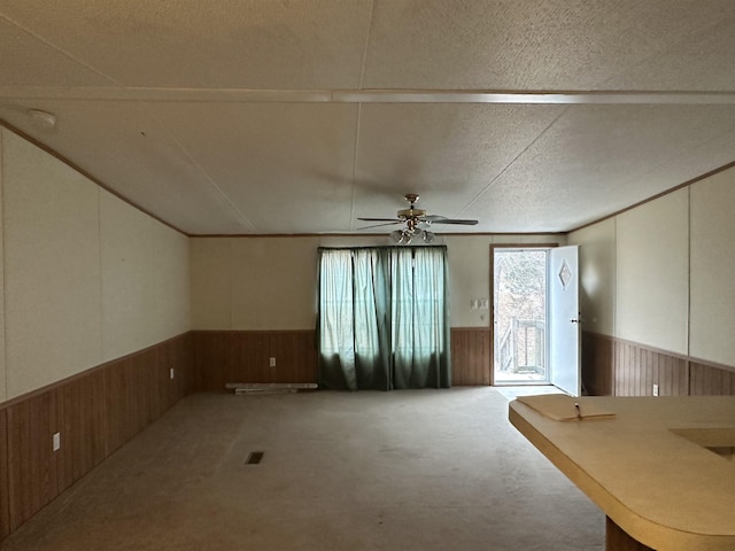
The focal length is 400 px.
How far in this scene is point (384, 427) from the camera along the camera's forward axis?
4121mm

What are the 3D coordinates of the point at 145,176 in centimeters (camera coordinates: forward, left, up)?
(326, 181, 81)

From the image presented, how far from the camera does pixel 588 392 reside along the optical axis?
535 cm

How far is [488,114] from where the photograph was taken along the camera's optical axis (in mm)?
2299

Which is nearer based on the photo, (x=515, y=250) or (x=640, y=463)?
(x=640, y=463)

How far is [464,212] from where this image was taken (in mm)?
4664

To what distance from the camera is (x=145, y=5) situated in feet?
4.62

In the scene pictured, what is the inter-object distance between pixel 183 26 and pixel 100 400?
3145 mm

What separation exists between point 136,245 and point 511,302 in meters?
5.98

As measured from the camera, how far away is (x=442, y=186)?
3574 mm

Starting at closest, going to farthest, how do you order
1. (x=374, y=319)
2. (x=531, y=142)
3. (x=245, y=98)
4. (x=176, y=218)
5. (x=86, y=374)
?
(x=245, y=98) < (x=531, y=142) < (x=86, y=374) < (x=176, y=218) < (x=374, y=319)

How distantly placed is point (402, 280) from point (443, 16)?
423 cm

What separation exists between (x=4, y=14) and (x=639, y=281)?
521 cm

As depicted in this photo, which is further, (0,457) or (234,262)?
(234,262)

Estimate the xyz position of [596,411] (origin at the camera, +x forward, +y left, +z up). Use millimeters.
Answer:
(1528, -876, -520)

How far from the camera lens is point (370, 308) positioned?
5590 millimetres

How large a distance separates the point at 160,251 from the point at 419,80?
12.9 feet

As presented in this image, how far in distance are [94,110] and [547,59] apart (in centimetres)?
236

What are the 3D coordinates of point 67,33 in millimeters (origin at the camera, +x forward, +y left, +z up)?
(1565, 1176, 947)

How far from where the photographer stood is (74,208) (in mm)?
3023

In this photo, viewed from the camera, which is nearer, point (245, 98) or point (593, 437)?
point (593, 437)

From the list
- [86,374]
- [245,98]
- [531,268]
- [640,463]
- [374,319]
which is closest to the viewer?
[640,463]

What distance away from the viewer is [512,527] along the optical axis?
242 cm
